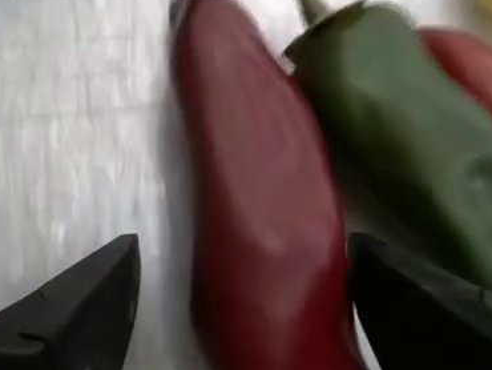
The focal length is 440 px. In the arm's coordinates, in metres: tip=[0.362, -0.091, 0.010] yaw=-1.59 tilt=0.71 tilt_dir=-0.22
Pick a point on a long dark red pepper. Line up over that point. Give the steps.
Long dark red pepper: pixel (270, 300)
Going straight down, the gripper lands at: (242, 254)
Error right in the picture ≈ 0.002 m
Error up in the picture ≈ -0.012 m
Picture right, in the arm's axes = (cos(yaw), sin(yaw)) = (cos(-1.59), sin(-1.59)) = (-0.019, -1.000)
Picture up, in the arm's axes = (-sin(yaw), cos(yaw)) = (1.000, -0.019)
Move = error right × picture right + error up × picture up = 0.002 × (-0.019, -1.000) + (-0.012) × (1.000, -0.019) = (-0.012, -0.002) m
Target = tip + move = (0.362, -0.091) + (-0.012, -0.002) = (0.350, -0.093) m
Length of the move = √((-0.012)² + (-0.002)²) = 0.012 m
Lined up before the move (within 0.02 m)? 0.012 < 0.02, so yes
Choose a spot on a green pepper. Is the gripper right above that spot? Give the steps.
Green pepper: pixel (424, 143)
Going straight down, the gripper lands at: (242, 254)
Error right in the picture ≈ 0.044 m
Error up in the picture ≈ 0.026 m
Picture right, in the arm's axes = (cos(yaw), sin(yaw)) = (cos(-1.59), sin(-1.59)) = (-0.019, -1.000)
Picture up, in the arm's axes = (-sin(yaw), cos(yaw)) = (1.000, -0.019)
Move = error right × picture right + error up × picture up = 0.044 × (-0.019, -1.000) + 0.026 × (1.000, -0.019) = (0.025, -0.044) m
Target = tip + move = (0.362, -0.091) + (0.025, -0.044) = (0.387, -0.135) m
Length of the move = √(0.025² + (-0.044)²) = 0.051 m
Lined up (within 0.02 m)? 0.051 ≥ 0.02, so no
